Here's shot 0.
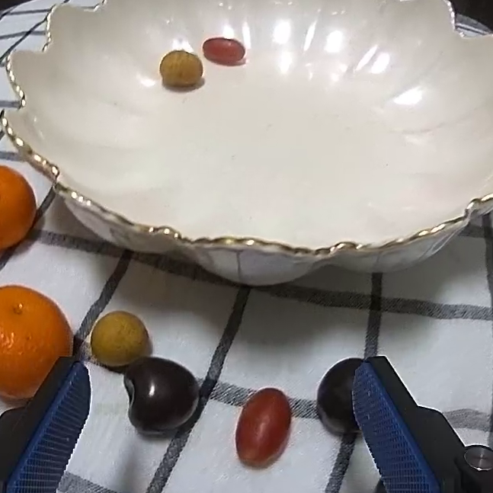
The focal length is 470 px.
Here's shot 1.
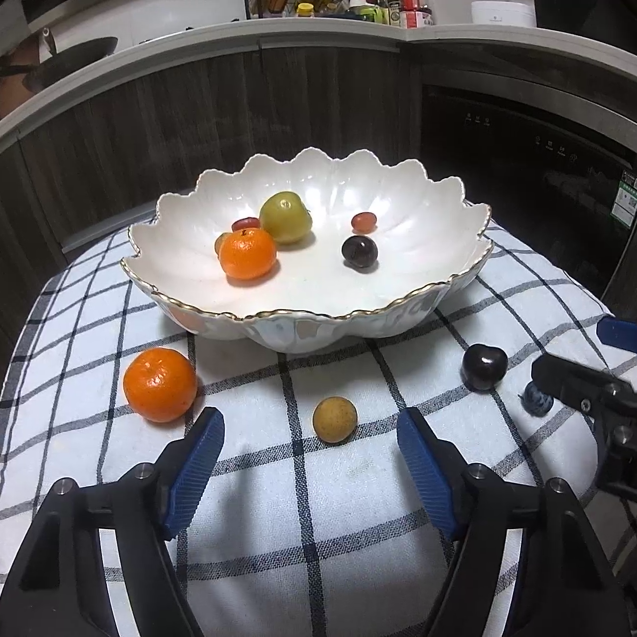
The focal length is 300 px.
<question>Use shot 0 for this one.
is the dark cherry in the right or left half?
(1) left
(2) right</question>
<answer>(1) left</answer>
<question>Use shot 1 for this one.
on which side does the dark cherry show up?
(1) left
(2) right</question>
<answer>(2) right</answer>
